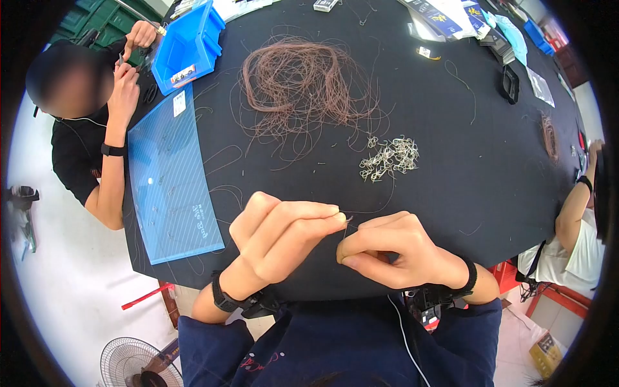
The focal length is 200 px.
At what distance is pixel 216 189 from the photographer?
27.9cm

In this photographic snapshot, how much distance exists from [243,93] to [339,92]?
149mm

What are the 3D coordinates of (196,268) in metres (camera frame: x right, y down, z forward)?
(-0.198, 0.131, 0.287)

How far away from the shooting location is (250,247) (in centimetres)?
13.7

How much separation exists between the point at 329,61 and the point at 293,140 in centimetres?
14.4

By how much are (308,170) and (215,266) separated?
215mm

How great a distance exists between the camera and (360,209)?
258 millimetres

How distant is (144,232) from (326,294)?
0.372 meters

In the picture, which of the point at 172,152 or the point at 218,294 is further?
the point at 172,152

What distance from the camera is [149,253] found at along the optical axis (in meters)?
0.299

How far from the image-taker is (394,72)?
243mm

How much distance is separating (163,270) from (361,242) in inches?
15.23

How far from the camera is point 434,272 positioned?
15.7cm

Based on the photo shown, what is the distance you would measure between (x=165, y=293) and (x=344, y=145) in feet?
5.046

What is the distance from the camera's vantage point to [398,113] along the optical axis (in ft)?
0.805

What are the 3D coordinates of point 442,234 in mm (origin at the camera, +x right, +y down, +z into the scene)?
(203, 61, 245)

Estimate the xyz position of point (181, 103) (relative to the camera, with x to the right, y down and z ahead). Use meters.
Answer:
(-0.240, -0.171, 0.286)

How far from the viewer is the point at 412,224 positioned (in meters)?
0.150

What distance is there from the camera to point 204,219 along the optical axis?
0.284 m

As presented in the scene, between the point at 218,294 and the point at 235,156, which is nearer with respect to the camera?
the point at 218,294
